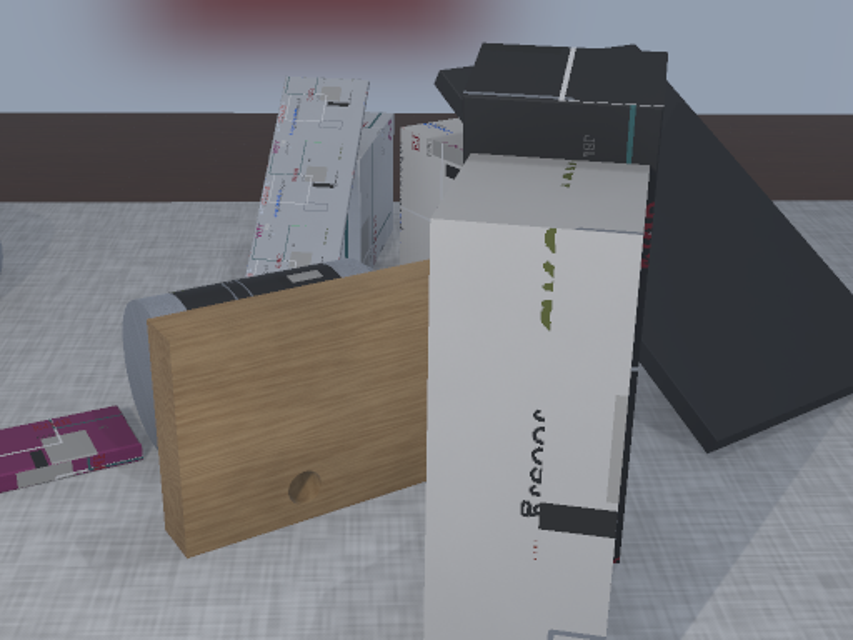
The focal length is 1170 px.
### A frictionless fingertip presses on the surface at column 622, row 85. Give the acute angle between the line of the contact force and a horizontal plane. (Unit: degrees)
approximately 76°

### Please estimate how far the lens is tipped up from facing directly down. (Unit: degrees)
approximately 66°

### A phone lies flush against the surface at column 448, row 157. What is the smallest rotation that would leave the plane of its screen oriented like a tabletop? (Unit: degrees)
approximately 89°

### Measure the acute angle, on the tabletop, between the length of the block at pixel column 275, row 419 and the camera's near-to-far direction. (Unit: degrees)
approximately 57°

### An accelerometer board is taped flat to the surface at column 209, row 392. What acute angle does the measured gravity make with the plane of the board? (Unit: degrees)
approximately 0°

